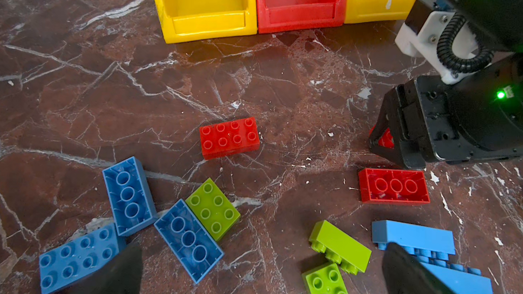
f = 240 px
Picture a shutter sliding down over the image from the top. Which gets covered first: the blue lego seen at <194, 246> or the red lego seen at <228, 138>?
=> the red lego
After a quarter turn clockwise of the image, which of the red lego seen at <228, 138> or the blue lego seen at <194, 246> lies closer to the left edge?
=> the blue lego
